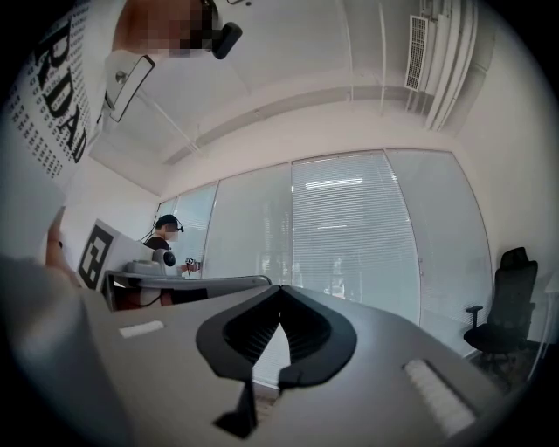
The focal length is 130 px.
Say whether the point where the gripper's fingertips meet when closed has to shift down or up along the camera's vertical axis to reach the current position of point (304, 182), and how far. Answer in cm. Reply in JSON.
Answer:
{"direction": "up", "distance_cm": 47.6}

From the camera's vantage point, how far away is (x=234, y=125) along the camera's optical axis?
7.004ft

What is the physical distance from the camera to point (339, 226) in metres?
1.172

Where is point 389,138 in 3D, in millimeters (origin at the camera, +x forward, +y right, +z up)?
(1226, 1381, 1049)

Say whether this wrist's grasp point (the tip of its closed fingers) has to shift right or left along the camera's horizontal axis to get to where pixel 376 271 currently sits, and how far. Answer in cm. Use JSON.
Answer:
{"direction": "right", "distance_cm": 83.8}

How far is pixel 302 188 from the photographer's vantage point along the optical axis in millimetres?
1413

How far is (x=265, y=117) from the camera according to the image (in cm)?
203.4

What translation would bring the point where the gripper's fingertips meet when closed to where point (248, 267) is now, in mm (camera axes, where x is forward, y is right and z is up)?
(1243, -335, -450)

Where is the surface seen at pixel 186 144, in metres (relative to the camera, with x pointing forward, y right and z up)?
(2.217, -1.990, 1.621)

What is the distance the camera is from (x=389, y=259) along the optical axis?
3.061 ft

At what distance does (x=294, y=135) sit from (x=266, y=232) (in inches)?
56.07

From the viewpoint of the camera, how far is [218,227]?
1.647 meters

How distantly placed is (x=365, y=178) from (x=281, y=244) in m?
1.116

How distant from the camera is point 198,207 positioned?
191.6cm

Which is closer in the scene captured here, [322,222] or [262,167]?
[322,222]

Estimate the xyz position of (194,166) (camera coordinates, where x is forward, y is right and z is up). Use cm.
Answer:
(237.2, -180.8, 114.8)

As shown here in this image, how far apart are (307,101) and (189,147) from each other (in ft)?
8.250

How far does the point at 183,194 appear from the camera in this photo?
2203mm

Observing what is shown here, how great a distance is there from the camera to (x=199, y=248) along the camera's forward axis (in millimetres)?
1663

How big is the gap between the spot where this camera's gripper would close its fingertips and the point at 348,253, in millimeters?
1171

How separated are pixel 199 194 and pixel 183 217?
1.651ft

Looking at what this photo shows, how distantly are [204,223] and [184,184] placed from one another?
1.265 meters

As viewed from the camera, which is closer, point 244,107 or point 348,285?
point 348,285

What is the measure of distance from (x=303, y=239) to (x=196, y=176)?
2.308m

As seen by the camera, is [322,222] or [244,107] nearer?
[322,222]
